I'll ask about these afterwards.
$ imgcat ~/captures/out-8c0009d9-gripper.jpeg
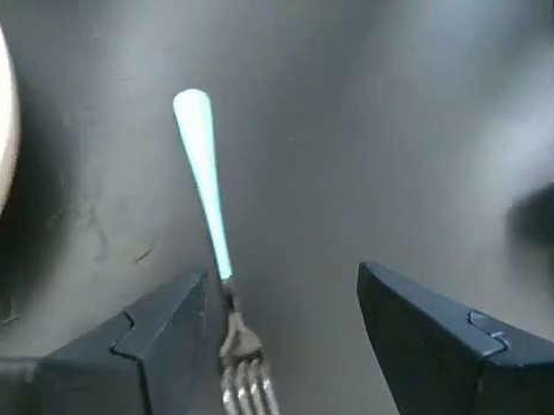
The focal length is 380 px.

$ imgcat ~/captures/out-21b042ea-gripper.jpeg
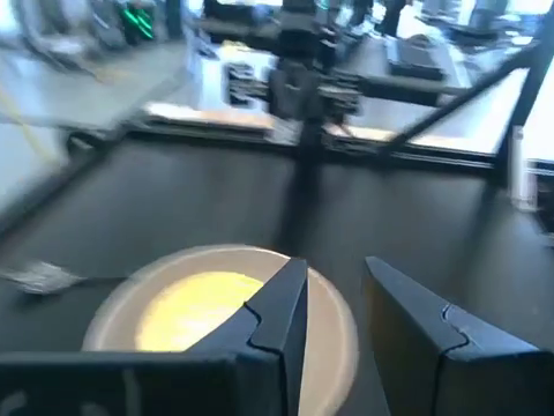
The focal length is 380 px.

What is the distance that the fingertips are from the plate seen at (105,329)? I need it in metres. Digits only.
0.27
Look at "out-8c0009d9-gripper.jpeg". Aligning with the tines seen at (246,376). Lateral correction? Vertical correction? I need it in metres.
0.01 to the left, then 0.08 down
